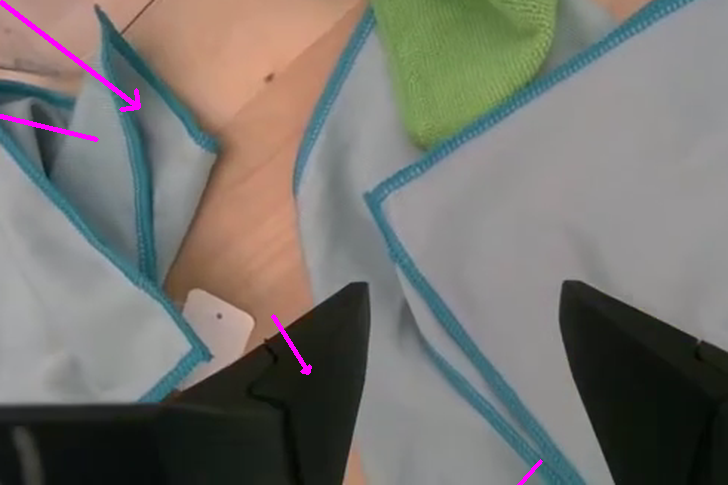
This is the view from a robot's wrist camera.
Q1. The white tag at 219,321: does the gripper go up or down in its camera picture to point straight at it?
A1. down

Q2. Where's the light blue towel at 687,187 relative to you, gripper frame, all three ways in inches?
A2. 3.9 inches to the right, 0.1 inches up and 3.7 inches forward

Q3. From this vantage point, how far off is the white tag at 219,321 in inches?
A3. about 8.8 inches

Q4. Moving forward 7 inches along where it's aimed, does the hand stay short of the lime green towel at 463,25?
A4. no

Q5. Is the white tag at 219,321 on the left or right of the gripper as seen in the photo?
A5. left

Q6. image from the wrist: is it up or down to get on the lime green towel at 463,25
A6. up

